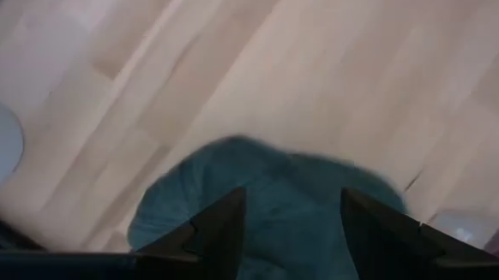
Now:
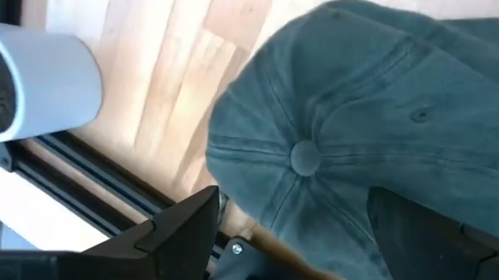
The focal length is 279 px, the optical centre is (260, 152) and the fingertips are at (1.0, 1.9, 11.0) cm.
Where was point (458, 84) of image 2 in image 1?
[292, 199]
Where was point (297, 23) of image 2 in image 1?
[209, 150]
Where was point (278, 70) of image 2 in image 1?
[194, 178]
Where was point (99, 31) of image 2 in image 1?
[34, 112]
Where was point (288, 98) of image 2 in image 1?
[199, 197]
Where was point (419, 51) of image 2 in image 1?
[273, 178]
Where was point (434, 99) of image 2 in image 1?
[280, 206]
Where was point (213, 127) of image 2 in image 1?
[143, 208]
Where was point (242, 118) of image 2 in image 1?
[166, 205]
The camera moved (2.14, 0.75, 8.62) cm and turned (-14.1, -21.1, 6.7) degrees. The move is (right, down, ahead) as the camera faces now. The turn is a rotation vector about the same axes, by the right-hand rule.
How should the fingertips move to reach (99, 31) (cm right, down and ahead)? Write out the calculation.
In image 1: (34, 112)
Lens distortion: small
With the camera's turn undone = (34, 112) rotated by (14.1, 21.1, -6.7) degrees = (157, 71)
Parallax in x = 157 - 99 = 58 px
Pixels from centre = 157 - 260 = -103 px
Depth = (focal length * move right - pixels from centre * move ahead) / parallax = (279 * 2.14 - (-103) * 8.62) / 58 = (597.06 - (-887.86)) / 58 = 1484.92 / 58 = 25.6 cm
Right of the camera ~ -15.1 cm
Down from the camera ~ -11.2 cm
Offset = (right, down, depth) - fingertips = (-15.1, -11.2, 25.6) - (1.0, 1.9, 11.0) = (-16.1, -13.1, 14.6) cm
If I closed now, would that point be between the fingertips? no
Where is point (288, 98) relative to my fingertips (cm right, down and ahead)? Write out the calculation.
In image 1: (199, 197)
Lens distortion: small
With the camera's turn undone = (199, 197) rotated by (14.1, 21.1, -6.7) degrees = (305, 128)
Parallax in y = 128 - 98 = 30 px
Pixels from centre = 128 - 152 = -24 px
Depth = (focal length * move down - pixels from centre * move ahead) / parallax = (279 * 0.75 - (-24) * 8.62) / 30 = (209.25 - (-206.88)) / 30 = 416.13 / 30 = 13.9 cm
Right of the camera = (x - centre x) * depth / focal length = (288 - 260) * 13.9 / 279 = 1.4 cm
Down from the camera = (y - centre y) * depth / focal length = (98 - 152) * 13.9 / 279 = -2.7 cm
Offset = (right, down, depth) - fingertips = (1.4, -2.7, 13.9) - (1.0, 1.9, 11.0) = (0.4, -4.6, 2.9) cm
If I closed now, would that point be between the fingertips? no
